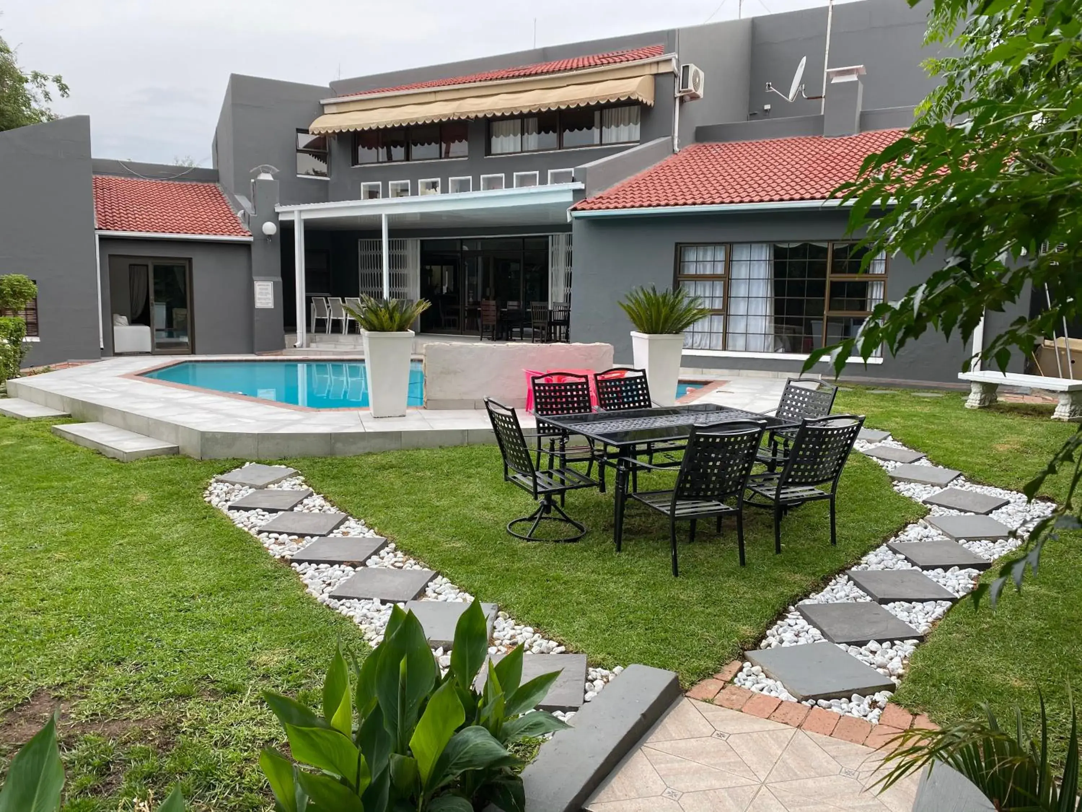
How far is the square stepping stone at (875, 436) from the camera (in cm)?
882.8
